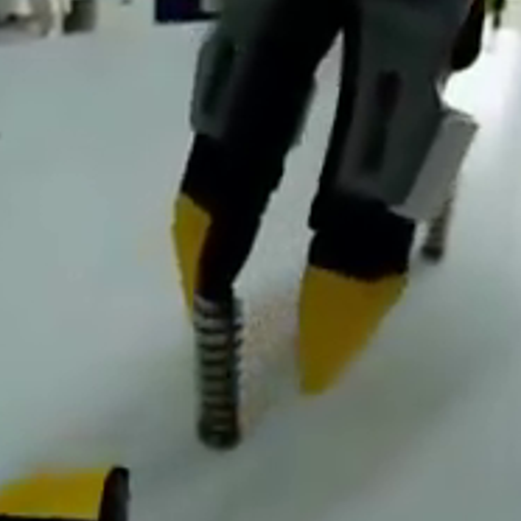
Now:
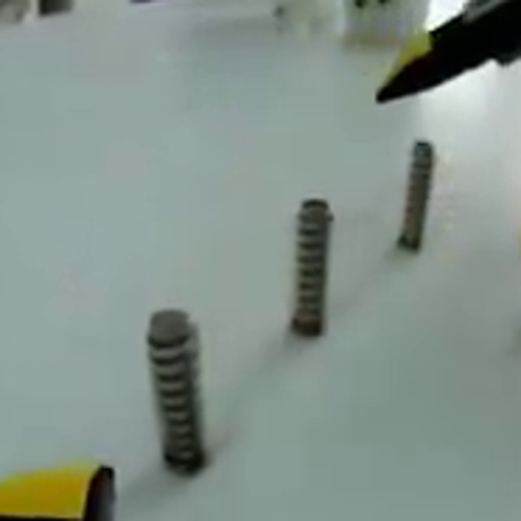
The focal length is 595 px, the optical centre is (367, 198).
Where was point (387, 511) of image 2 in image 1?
[397, 499]
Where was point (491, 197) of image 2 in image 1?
[506, 217]
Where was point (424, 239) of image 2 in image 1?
[445, 249]
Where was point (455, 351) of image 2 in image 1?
[466, 356]
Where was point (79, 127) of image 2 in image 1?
[106, 139]
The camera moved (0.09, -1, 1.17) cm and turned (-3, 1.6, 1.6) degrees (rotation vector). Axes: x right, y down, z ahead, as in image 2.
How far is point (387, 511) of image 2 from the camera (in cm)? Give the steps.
Match in image 1: (397, 499)
Lens distortion: too large to triangulate
Depth by eye ≈ 16.6 cm
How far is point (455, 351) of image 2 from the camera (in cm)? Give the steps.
Match in image 1: (466, 356)
Lens distortion: too large to triangulate
Depth by eye ≈ 24.3 cm
